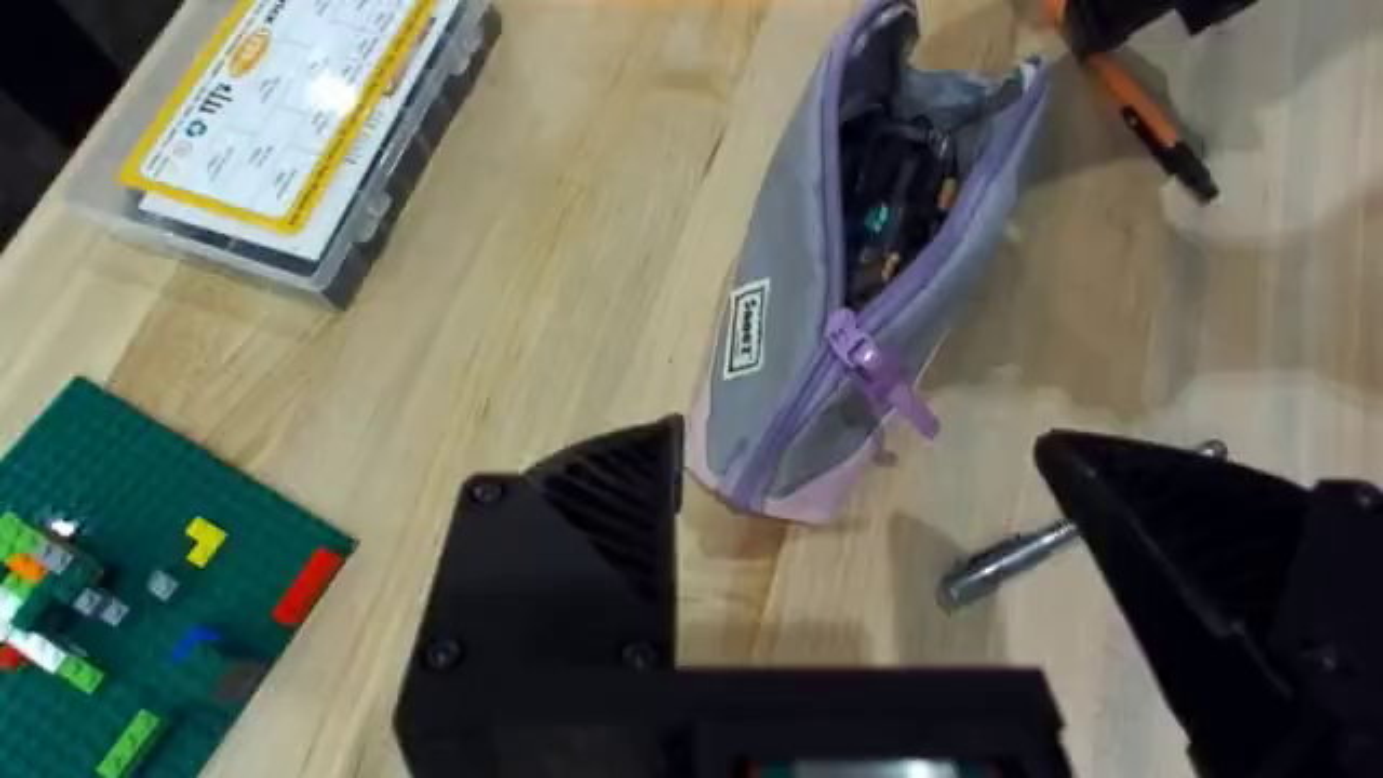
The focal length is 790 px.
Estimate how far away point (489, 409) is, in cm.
36.5
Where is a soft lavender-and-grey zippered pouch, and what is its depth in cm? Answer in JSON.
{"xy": [817, 364], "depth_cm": 27.8}
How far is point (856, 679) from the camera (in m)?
0.09
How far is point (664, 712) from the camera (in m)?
0.09
